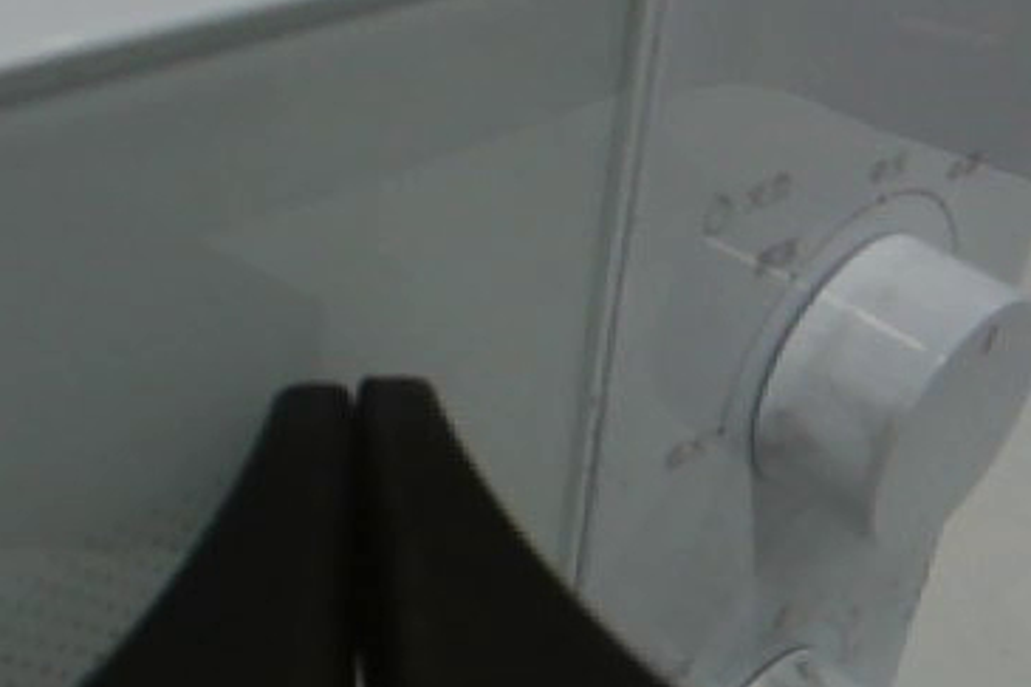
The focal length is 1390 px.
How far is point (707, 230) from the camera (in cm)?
14.9
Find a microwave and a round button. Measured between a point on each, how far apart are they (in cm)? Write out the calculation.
Microwave: pixel (57, 21), depth ≈ 9.7 cm
Round button: pixel (905, 366), depth ≈ 16.0 cm
Gap in the image plane ≈ 9.0 cm
Depth gap = 16.0 − 9.7 = 6.3 cm
Straight-line distance = √(gap in the image plane² + depth gap²) = √(9.0² + 6.3²) = 11.0 cm
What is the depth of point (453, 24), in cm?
11.5
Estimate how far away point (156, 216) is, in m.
0.103
